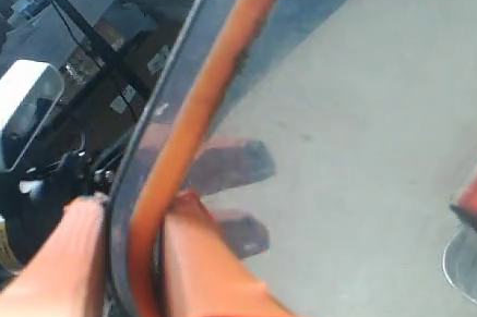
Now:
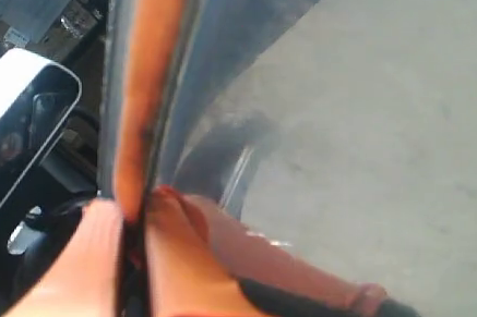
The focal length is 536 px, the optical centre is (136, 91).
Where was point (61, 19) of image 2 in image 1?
[67, 65]
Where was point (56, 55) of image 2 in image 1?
[60, 99]
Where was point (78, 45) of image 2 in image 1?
[80, 91]
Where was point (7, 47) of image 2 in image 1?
hidden
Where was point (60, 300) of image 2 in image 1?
on the gripper
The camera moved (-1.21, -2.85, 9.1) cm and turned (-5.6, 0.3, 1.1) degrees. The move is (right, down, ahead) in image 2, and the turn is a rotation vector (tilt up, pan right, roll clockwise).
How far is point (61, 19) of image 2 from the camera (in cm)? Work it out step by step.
Same point in image 1: (67, 65)
Lens distortion: small
With the camera's turn undone = (67, 65) rotated by (5.6, -0.3, -1.1) degrees = (62, 13)
Disparity in y = 13 - 19 = -6 px, too small to triangulate
Depth by eye ≈ 183.5 cm
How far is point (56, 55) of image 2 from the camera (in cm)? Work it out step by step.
Same point in image 1: (60, 99)
Lens distortion: small
With the camera's turn undone = (60, 99) rotated by (5.6, -0.3, -1.1) degrees = (57, 48)
Disparity in y = 48 - 55 = -7 px, too small to triangulate
Depth by eye ≈ 186.8 cm
